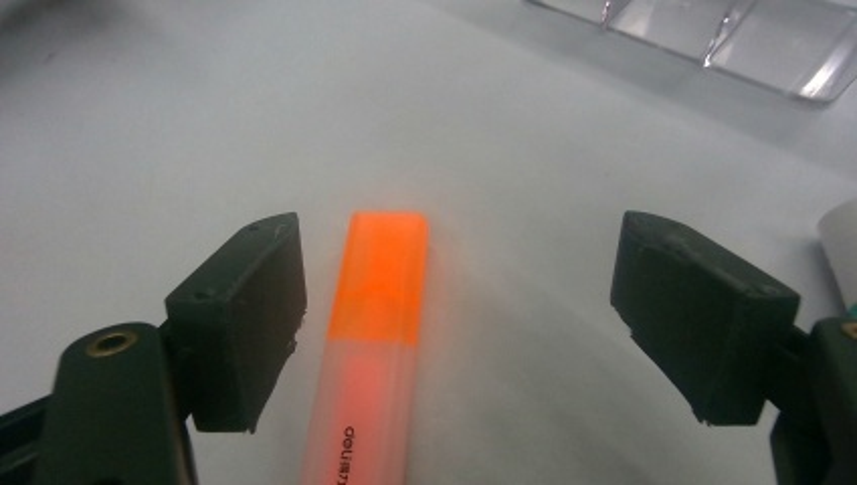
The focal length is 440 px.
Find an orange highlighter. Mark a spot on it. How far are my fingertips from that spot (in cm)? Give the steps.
Where the fingertips would meet: at (462, 268), depth ~ 11.2 cm
Orange highlighter: at (354, 455), depth ~ 10.3 cm
Forward = object depth - fingertip depth = 10.3 - 11.2 = -0.9 cm
Right of the fingertips ~ -2.6 cm
Down from the fingertips ~ 4.4 cm
Distance = sqrt(forward**2 + right**2 + down**2) = sqrt((-0.9)**2 + (-2.6)**2 + 4.4**2) = 5.2 cm
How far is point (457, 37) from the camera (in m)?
0.19
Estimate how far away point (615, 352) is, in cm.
11.9
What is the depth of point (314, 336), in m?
0.13
